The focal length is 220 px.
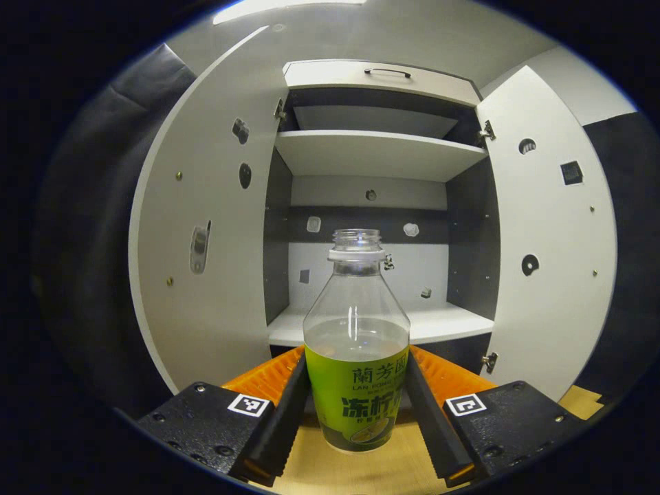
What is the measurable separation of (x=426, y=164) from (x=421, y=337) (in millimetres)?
470

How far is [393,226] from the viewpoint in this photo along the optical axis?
23.98 inches

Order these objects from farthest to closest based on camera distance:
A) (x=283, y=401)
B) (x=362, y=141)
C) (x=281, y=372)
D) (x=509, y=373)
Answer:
(x=362, y=141) → (x=509, y=373) → (x=281, y=372) → (x=283, y=401)

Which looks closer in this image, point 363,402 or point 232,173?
point 363,402

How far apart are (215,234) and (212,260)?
0.107 ft

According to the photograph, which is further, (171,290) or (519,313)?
(519,313)

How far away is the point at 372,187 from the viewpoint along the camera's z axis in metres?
0.62

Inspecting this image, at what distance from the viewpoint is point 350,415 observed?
0.313ft

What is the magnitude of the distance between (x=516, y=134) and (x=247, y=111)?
1.540 ft

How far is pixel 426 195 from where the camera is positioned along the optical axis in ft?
1.99

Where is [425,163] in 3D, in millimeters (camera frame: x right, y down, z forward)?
(240, -249, 494)

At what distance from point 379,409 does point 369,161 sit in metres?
0.56

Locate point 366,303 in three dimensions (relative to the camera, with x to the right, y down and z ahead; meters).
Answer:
(0.019, 0.033, 0.111)

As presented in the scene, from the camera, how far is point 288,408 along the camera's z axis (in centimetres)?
7.3

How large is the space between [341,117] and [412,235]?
1.469ft

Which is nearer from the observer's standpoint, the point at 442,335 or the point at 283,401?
the point at 283,401

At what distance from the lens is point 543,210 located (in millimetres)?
217

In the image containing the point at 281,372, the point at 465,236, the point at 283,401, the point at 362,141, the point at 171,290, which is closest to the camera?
the point at 283,401

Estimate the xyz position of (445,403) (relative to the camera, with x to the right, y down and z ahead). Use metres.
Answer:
(0.044, 0.073, 0.058)

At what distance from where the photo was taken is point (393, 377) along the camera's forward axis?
3.96 inches

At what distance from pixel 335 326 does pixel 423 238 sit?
568mm

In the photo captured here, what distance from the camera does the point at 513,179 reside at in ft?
0.93

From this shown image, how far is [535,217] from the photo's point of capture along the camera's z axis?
238 millimetres
